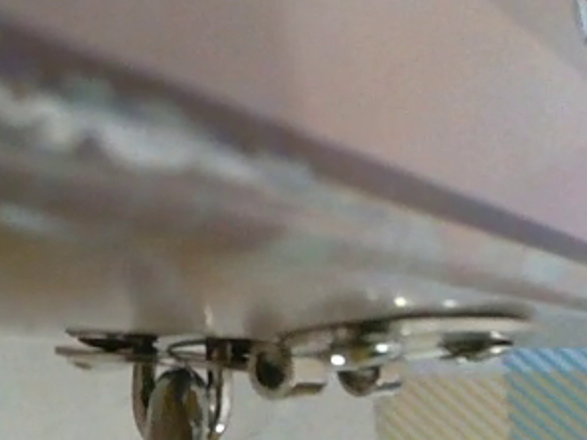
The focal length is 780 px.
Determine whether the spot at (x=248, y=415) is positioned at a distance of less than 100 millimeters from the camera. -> no
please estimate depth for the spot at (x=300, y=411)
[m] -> 0.368
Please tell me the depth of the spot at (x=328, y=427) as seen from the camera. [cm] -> 40.9
